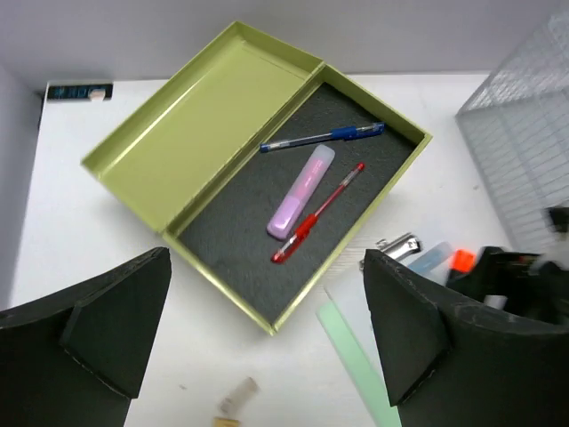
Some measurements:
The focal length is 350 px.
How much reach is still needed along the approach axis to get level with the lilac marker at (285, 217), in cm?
Around 14.8 centimeters to go.
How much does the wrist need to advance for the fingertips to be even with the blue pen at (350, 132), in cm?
About 24.9 centimeters, forward only.
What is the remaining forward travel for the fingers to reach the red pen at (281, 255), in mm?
Approx. 117 millimeters.
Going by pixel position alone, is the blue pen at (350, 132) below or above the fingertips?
The blue pen at (350, 132) appears above the fingertips in the photo.
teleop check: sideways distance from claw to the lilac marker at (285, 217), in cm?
That's 1.3 centimeters right.
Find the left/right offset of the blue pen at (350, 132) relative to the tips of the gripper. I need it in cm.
Close to 8.8 centimeters right.
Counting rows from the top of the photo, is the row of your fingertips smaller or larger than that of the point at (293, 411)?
The row number is smaller for the fingertips.
